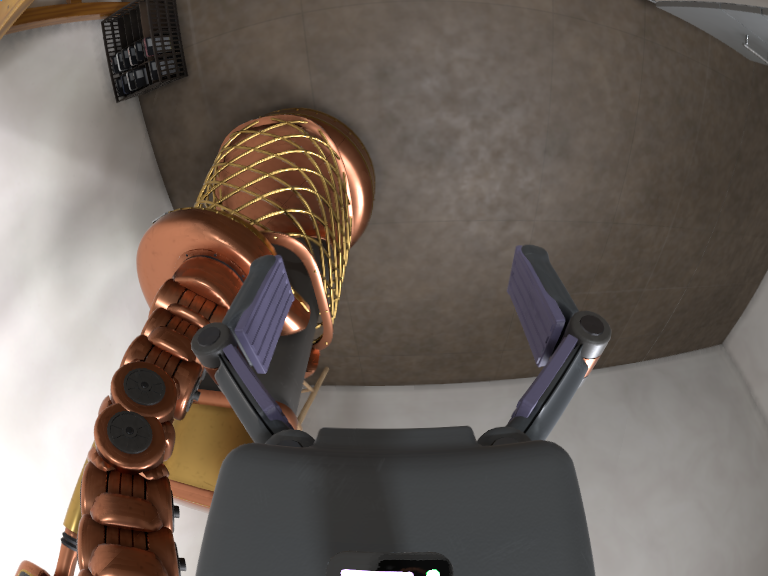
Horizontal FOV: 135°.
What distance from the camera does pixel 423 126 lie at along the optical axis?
3.240ft

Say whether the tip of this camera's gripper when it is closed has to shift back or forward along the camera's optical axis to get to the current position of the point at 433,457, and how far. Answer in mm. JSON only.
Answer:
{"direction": "back", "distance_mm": 84}

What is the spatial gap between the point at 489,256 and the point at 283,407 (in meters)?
1.04

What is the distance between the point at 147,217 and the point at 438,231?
3.826ft

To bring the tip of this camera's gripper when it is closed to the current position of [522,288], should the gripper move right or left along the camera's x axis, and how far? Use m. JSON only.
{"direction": "right", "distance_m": 0.047}

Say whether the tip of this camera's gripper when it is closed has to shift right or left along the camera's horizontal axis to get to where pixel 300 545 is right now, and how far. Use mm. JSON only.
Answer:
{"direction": "left", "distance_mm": 19}

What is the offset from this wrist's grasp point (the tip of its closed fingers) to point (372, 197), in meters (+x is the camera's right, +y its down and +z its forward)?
(-0.043, -0.280, 0.868)

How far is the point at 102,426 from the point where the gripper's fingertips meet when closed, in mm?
361

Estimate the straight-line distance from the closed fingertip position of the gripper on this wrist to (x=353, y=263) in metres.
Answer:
1.23

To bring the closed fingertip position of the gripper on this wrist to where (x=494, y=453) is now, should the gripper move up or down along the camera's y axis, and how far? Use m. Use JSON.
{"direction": "down", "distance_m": 0.037}

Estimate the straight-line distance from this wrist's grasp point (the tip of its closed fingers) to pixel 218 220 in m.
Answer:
0.52

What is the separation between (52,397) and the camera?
1.779ft

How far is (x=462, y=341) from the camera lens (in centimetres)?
165.4

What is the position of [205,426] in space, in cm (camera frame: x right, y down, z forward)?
(-33.8, 26.3, 51.5)

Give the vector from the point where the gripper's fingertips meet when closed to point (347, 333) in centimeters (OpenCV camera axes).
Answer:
(-19.2, 23.8, 150.3)

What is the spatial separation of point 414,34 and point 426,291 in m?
1.04

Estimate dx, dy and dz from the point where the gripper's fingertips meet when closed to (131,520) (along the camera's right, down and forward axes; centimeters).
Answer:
(-23.8, 22.1, 4.3)

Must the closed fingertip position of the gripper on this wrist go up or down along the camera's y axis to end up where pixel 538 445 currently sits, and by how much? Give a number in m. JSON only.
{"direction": "down", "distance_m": 0.036}

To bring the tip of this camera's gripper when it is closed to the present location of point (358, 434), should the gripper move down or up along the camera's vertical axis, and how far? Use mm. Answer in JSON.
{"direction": "down", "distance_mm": 36}

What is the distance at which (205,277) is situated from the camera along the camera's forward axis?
1.612ft
